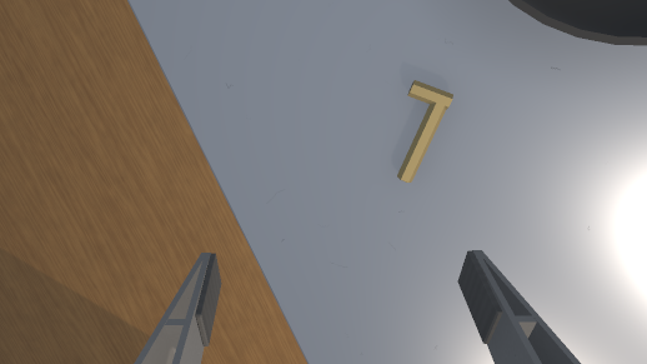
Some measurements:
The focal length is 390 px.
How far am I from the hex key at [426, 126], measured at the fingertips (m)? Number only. 0.105
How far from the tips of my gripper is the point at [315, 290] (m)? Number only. 0.131
